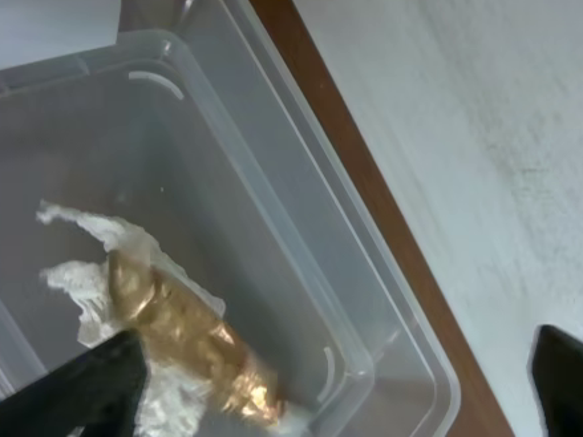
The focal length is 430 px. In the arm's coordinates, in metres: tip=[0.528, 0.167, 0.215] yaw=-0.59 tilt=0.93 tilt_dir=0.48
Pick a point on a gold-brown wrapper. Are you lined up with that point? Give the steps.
Gold-brown wrapper: pixel (189, 339)
Where the gripper would land, going straight down: (174, 345)
Gap right in the image ≈ 0.006 m
Gap up in the image ≈ 0.003 m
Image right, in the arm's axes = (cos(yaw), sin(yaw)) = (cos(-0.59), sin(-0.59)) = (0.831, -0.556)
Image up, in the arm's axes = (-sin(yaw), cos(yaw)) = (0.556, 0.831)
Move = gap right × image right + gap up × image up = 0.006 × (0.831, -0.556) + 0.003 × (0.556, 0.831) = (0.007, -0.001) m
New position = tip + move = (0.528, 0.167) + (0.007, -0.001) = (0.535, 0.166) m
Distance to move = √(0.007² + (-0.001)²) = 0.007 m
Lined up (within 0.02 m)? 0.007 < 0.02, so yes
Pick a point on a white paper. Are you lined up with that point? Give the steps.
White paper: pixel (24, 25)
Where the gripper would land, going straight down: (174, 345)
Gap right in the image ≈ -0.094 m
Gap up in the image ≈ 0.156 m
Image right, in the arm's axes = (cos(yaw), sin(yaw)) = (cos(-0.59), sin(-0.59)) = (0.831, -0.556)
Image up, in the arm's axes = (-sin(yaw), cos(yaw)) = (0.556, 0.831)
Move = gap right × image right + gap up × image up = -0.094 × (0.831, -0.556) + 0.156 × (0.556, 0.831) = (0.009, 0.182) m
New position = tip + move = (0.528, 0.167) + (0.009, 0.182) = (0.537, 0.349) m
Distance to move = √(0.009² + 0.182²) = 0.182 m
Lined up (within 0.02 m)? 0.182 ≥ 0.02, so no
